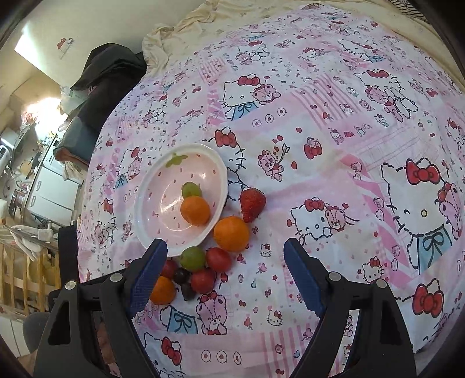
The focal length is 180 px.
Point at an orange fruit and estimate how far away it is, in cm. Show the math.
Pixel: (231, 234)
Opposite edges: (215, 226), (248, 240)
Size in the image = sqrt((248 - 215)^2 + (240 - 226)^2) = 36 px
True size ≈ 4.3 cm
Depth = focal length * true size / size in the image = 180 * 4.3 / 36 = 21.5 cm
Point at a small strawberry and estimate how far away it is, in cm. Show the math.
Pixel: (252, 200)
Opposite edges: (251, 188), (255, 217)
Size in the image = sqrt((255 - 251)^2 + (217 - 188)^2) = 29 px
True size ≈ 3.6 cm
Depth = focal length * true size / size in the image = 180 * 3.6 / 29 = 22.3 cm
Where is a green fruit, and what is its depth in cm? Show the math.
Pixel: (189, 189)
Opposite edges: (181, 190), (199, 188)
Size in the image = sqrt((199 - 181)^2 + (190 - 188)^2) = 18 px
True size ≈ 2.8 cm
Depth = focal length * true size / size in the image = 180 * 2.8 / 18 = 28.0 cm
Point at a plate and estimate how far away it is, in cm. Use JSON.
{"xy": [196, 163], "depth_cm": 31.2}
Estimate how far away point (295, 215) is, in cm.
18.9
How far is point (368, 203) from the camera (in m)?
0.14
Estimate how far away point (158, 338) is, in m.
0.19
